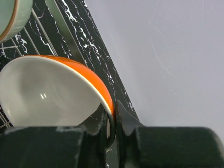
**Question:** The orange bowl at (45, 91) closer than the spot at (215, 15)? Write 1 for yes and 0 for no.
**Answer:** 1

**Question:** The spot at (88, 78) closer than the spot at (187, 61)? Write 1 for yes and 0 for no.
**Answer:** 1

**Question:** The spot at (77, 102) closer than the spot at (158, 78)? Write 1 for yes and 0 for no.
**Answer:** 1

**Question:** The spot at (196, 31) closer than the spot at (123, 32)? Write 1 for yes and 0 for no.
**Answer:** 1

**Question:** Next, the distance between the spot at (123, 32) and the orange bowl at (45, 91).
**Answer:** 38.1 cm

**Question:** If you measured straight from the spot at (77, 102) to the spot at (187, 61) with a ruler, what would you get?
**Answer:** 39.2 cm

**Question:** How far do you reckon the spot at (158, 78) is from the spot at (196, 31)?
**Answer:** 17.7 cm

